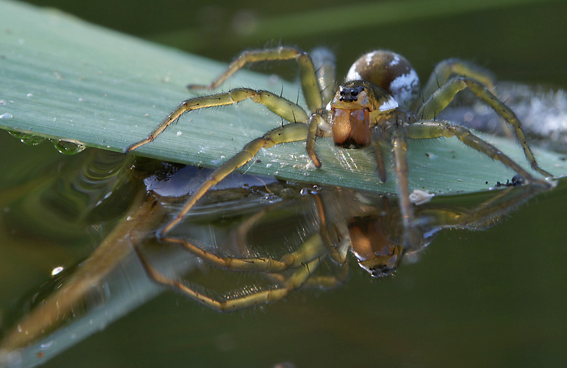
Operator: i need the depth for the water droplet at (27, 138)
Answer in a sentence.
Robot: It's 0.050 metres away.
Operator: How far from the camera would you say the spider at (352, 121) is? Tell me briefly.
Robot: Roughly 0.055 metres.
